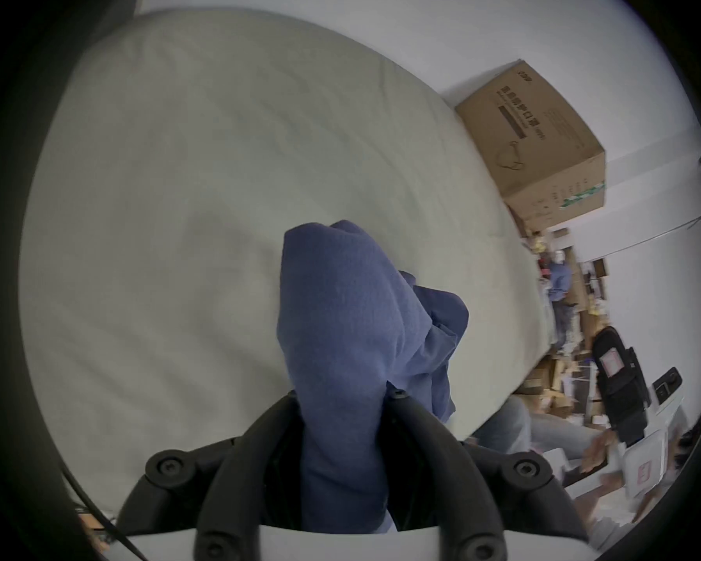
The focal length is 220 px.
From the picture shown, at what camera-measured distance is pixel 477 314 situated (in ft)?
1.155

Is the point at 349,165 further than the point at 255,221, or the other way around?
the point at 349,165

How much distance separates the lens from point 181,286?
0.147 m

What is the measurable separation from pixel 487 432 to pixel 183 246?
1.932ft

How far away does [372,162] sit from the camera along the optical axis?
0.303 metres

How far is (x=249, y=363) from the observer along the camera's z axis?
0.161m

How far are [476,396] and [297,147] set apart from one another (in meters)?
0.462

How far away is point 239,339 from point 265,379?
3.9 cm

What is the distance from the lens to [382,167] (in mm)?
311

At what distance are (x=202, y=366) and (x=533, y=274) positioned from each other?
1023 millimetres

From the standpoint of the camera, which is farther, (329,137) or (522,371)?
(522,371)

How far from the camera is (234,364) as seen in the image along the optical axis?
155mm

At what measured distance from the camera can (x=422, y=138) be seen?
0.431m

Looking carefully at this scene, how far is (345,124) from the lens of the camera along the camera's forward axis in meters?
0.297

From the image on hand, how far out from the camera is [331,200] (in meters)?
0.245

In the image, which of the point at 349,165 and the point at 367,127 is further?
the point at 367,127

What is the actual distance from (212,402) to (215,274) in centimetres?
10.6

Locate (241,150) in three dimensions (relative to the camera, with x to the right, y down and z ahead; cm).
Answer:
(-12.0, -14.4, 19.9)

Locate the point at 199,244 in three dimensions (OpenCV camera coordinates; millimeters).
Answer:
(-130, -31, 161)

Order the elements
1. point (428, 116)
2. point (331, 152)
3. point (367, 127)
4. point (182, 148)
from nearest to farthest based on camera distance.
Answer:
point (182, 148) → point (331, 152) → point (367, 127) → point (428, 116)

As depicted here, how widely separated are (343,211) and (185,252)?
17.2 centimetres

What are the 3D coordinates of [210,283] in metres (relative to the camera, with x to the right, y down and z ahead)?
(-0.116, 0.002, 0.160)

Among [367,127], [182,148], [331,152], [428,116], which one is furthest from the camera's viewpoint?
[428,116]
